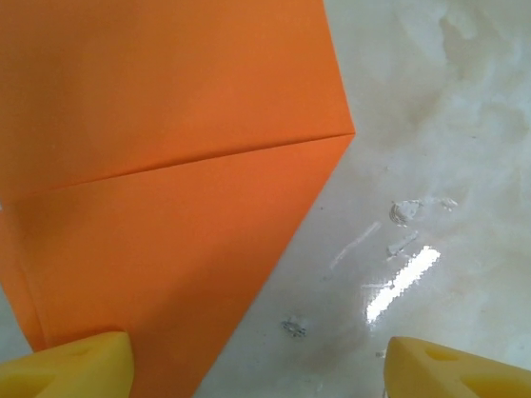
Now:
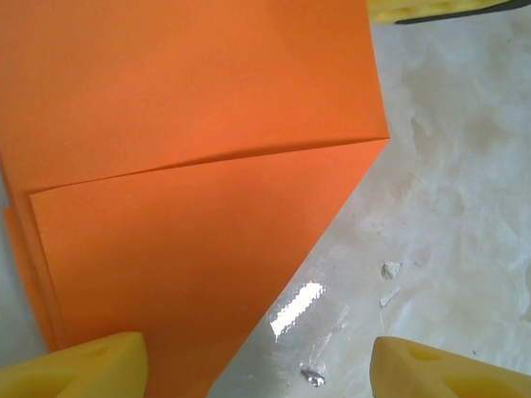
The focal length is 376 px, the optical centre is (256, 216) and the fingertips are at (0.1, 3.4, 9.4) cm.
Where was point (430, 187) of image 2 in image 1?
[469, 106]
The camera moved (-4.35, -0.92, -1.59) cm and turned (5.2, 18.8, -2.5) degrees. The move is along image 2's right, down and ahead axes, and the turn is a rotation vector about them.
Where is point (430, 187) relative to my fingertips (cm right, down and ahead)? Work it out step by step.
In image 1: (469, 106)
Lens distortion: small
Corrected for the turn = (469, 106) rotated by (-5.2, -18.8, 2.5) degrees = (328, 158)
Shift in x = 328 - 430 = -102 px
Pixels from centre = 328 - 256 = 72 px
Depth = (focal length * move right - pixels from centre * move ahead) / shift = (376 * (-4.35) - 72 * (-1.59)) / (-102) = (-1635.6 - (-114.48)) / (-102) = -1521.12 / (-102) = 14.9 cm
Right of the camera = (x - centre x) * depth / focal length = (430 - 256) * 14.9 / 376 = 6.9 cm
Down from the camera = (y - centre y) * depth / focal length = (187 - 216) * 14.9 / 376 = -1.1 cm
Offset = (right, down, depth) - fingertips = (6.9, -1.1, 14.9) - (0.1, 3.4, 9.4) = (6.8, -4.5, 5.5) cm
Between the fingers? no
